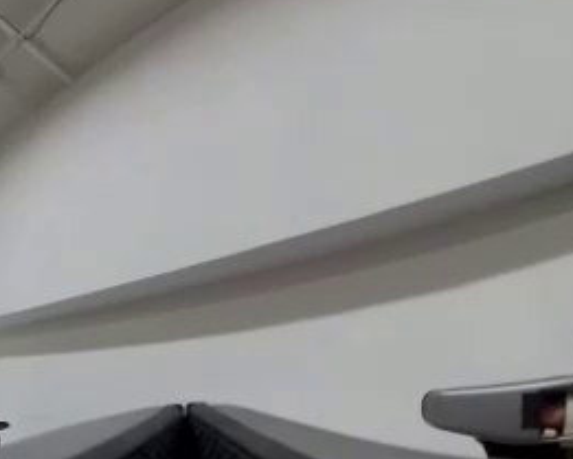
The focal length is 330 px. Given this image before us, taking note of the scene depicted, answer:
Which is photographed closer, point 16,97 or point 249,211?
point 249,211

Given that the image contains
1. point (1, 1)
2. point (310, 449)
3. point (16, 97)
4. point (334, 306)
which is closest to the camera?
point (310, 449)

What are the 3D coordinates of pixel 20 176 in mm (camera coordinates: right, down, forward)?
(-1484, -333, 1459)

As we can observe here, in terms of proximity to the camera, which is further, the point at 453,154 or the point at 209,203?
the point at 209,203

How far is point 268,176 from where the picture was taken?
2.814ft

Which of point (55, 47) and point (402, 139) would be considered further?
point (55, 47)

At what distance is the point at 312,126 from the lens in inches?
34.93

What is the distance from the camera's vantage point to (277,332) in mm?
830

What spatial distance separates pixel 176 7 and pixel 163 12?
0.266 ft

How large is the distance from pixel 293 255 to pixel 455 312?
396 mm

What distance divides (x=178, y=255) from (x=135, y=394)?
466 mm

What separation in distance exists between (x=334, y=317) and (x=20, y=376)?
51.63 inches

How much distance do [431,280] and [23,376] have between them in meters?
1.529

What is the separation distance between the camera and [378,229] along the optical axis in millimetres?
792

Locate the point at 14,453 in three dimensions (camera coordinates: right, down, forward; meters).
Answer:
(-0.061, 0.056, 0.051)

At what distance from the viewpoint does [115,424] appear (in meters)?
0.078

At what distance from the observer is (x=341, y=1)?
1.116 meters

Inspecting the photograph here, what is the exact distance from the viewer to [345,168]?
0.795m

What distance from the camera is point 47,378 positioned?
0.973m

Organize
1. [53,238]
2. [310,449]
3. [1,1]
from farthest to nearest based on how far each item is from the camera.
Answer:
[1,1] → [53,238] → [310,449]

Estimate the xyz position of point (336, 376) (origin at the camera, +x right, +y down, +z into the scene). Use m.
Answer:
(0.128, 0.332, 0.744)

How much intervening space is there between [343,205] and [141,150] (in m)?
0.776

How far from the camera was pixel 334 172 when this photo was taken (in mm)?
799
